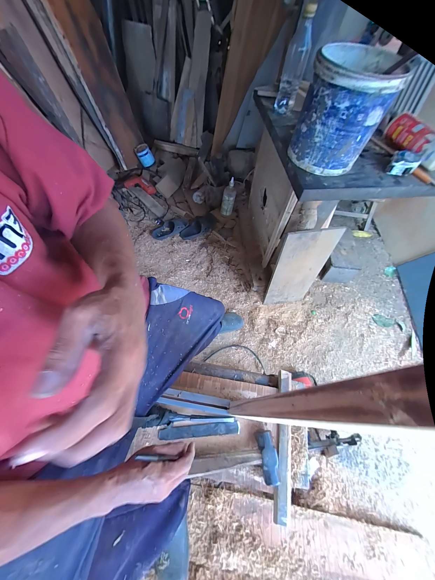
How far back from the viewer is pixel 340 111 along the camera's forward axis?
0.41m

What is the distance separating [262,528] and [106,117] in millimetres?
2680

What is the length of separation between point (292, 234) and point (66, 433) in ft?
2.90

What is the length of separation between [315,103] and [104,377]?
0.60 meters

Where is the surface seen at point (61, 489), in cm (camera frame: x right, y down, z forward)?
(-22.8, 29.1, 30.1)

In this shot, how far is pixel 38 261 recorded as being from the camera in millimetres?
215

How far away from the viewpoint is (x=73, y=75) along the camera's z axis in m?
1.49

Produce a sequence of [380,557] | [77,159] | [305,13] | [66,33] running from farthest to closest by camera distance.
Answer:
[66,33], [380,557], [305,13], [77,159]

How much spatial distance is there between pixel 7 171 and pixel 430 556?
1.68 m

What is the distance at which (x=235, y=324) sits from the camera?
46.00 inches

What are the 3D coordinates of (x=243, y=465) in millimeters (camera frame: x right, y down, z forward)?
(64, 430, 505)

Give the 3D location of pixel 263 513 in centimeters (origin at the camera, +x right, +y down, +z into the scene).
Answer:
(17.0, 83.3, 76.8)

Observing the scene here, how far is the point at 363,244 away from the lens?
1.59 metres

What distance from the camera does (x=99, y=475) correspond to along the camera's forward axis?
32.9cm

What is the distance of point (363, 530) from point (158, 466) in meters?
1.04

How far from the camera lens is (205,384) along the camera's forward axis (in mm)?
602

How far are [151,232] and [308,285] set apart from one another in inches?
43.64

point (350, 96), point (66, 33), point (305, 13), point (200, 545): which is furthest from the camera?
point (66, 33)

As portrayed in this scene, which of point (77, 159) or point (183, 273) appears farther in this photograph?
point (183, 273)

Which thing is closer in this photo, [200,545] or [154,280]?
[154,280]

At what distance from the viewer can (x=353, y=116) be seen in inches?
16.12

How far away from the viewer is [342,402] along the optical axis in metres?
0.15

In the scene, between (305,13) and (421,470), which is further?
(421,470)
